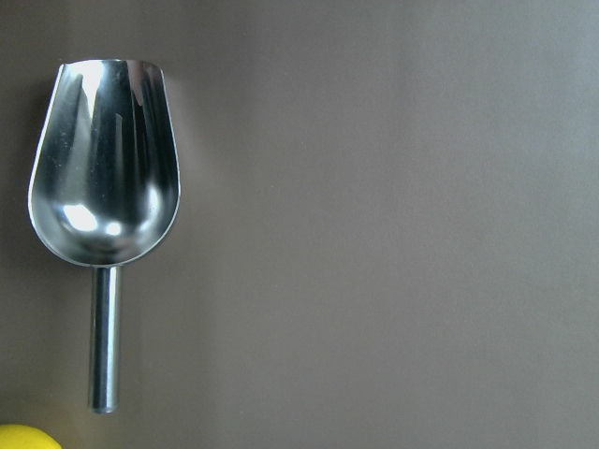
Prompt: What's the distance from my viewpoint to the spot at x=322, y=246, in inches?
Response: 12.9 inches

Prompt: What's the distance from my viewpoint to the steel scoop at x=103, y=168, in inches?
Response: 11.6 inches

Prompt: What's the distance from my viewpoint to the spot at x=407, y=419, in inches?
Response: 13.5 inches

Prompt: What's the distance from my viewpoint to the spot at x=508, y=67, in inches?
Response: 12.6 inches

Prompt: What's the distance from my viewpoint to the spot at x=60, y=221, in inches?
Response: 11.1 inches

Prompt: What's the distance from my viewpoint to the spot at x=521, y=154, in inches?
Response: 12.9 inches

